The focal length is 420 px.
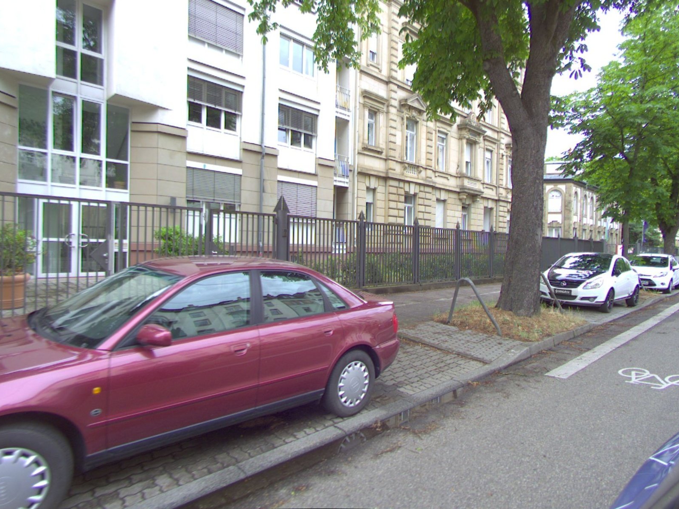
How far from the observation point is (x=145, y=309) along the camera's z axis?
406 cm

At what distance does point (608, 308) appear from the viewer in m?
10.7

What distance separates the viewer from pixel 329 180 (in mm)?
18393

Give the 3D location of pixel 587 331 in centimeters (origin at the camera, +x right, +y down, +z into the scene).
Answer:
(478, 142, 833)

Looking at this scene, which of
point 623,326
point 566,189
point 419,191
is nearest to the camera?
point 623,326

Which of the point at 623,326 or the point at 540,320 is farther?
the point at 623,326

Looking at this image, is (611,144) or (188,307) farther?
(611,144)

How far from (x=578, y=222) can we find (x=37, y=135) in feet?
145

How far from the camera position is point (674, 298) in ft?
46.4

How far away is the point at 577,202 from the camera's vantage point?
43.0 meters

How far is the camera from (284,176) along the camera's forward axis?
54.8 feet

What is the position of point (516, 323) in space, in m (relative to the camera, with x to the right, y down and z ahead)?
(3.10, 1.15, 7.53)

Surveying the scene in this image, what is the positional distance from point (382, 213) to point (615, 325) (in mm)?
13091

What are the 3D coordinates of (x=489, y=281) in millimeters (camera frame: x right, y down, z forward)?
(5682, 977, 16264)

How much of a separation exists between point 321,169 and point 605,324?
39.7 feet

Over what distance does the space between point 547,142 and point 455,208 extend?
18.2 m

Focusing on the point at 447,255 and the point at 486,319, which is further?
the point at 447,255

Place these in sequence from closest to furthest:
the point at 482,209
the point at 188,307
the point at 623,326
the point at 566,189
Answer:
the point at 188,307 < the point at 623,326 < the point at 482,209 < the point at 566,189

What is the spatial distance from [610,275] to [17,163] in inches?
619

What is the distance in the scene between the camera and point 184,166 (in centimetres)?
1378

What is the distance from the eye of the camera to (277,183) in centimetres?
1653

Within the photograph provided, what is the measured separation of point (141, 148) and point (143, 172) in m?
0.75

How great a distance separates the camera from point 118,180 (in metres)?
13.0
